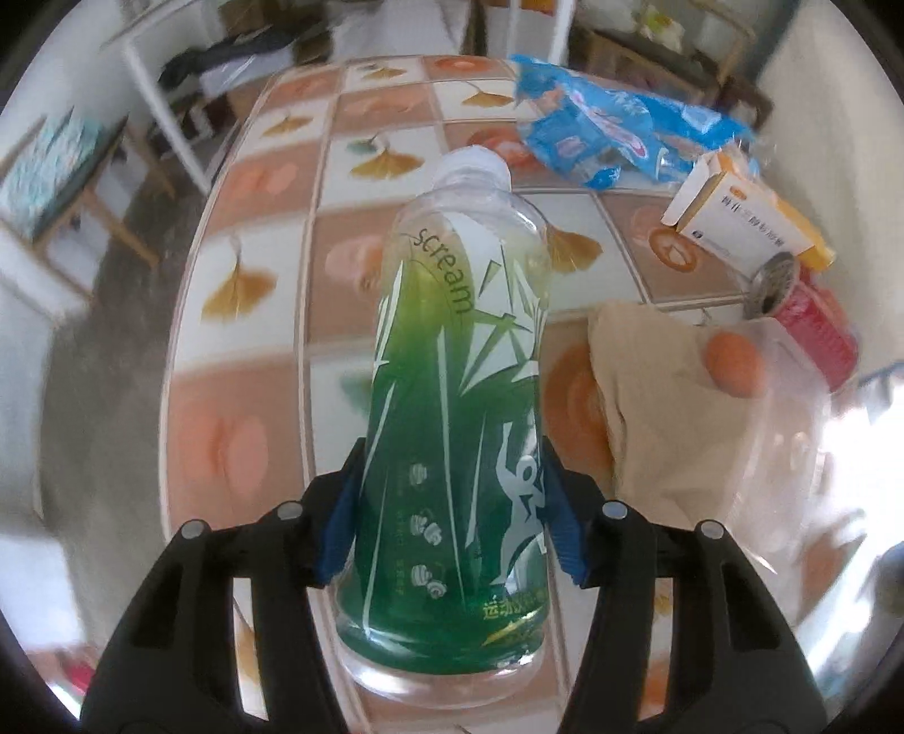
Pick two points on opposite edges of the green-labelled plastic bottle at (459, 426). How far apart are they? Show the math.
Real size: about 5.1 cm
Opposite edges: (368, 426), (539, 427)
Apparent size = sqrt((539 - 368)^2 + (427 - 426)^2) = 171 px
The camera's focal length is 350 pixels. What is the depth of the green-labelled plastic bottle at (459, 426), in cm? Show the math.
Depth = focal length * real size / apparent size = 350 * 5.1 / 171 = 10.4 cm
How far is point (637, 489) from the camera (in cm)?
14.3
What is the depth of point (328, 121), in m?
0.247
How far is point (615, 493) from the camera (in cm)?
14.4
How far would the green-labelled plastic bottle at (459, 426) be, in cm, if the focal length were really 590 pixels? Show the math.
Depth = focal length * real size / apparent size = 590 * 5.1 / 171 = 17.6 cm
